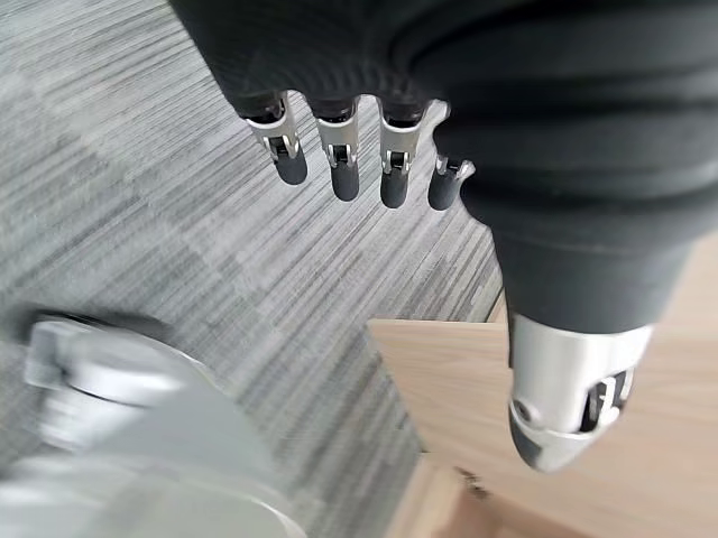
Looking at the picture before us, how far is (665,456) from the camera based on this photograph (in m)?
0.42

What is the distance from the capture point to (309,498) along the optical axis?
70.1 centimetres

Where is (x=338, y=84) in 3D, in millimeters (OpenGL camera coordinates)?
(-6, 43, -72)

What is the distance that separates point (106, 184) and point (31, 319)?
213 mm

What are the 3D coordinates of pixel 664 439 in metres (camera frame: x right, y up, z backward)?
(0.349, -0.177, -0.407)

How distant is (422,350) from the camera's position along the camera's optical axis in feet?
2.16

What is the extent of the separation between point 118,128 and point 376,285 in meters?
0.56

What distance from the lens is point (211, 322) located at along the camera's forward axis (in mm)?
600

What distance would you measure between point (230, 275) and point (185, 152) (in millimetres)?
216

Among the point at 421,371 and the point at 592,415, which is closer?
the point at 592,415

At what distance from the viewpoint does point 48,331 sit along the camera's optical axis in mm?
465

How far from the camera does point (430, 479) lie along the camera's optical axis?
84.2 cm

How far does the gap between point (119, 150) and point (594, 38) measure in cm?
65.7

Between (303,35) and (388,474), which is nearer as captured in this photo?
(303,35)

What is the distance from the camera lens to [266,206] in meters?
0.67

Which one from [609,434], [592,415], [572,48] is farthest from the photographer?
[609,434]

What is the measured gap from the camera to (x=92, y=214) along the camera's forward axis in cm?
50.4

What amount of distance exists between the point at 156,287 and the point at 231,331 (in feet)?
0.46

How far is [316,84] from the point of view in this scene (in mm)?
74

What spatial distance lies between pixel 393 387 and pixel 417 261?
333 mm

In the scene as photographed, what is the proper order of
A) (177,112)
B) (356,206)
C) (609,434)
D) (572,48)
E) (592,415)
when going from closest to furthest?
(572,48)
(592,415)
(609,434)
(177,112)
(356,206)

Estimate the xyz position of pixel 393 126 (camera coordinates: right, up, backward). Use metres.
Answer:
(0.010, 0.067, -0.142)
